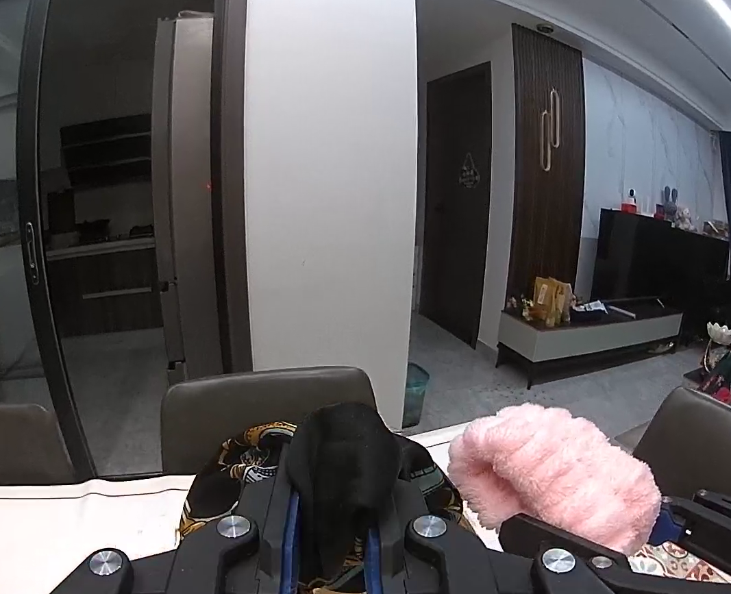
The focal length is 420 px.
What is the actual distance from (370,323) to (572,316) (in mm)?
1685

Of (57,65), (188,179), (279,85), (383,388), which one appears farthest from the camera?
(57,65)

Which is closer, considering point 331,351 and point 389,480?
point 389,480

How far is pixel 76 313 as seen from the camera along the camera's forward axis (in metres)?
2.785

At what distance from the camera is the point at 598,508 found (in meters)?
0.118

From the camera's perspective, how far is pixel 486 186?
2854 mm

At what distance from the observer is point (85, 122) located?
8.585 ft

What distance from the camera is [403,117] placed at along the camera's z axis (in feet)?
4.528

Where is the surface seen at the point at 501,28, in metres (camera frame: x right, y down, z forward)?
(0.955, -1.844, 2.346)

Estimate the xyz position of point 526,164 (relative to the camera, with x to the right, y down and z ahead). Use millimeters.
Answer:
(1039, -863, 2487)

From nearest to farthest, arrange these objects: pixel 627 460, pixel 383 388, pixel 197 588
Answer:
pixel 197 588 < pixel 627 460 < pixel 383 388

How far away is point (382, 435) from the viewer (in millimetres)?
100

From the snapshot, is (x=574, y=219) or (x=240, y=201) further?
(x=574, y=219)

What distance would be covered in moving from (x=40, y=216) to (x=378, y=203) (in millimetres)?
1196

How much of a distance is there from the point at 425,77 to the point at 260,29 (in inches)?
103.37

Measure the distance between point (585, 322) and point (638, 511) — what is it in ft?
9.112

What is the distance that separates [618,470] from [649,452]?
70.3 cm

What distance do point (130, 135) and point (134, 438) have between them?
2.360 meters

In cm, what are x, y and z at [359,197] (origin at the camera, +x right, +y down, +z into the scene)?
(-1.8, -33.7, 140.2)

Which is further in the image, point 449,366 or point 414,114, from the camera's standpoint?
point 449,366

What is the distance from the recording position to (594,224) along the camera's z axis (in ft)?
9.276

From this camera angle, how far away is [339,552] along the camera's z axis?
0.286 ft

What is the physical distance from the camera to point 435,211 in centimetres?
359.5
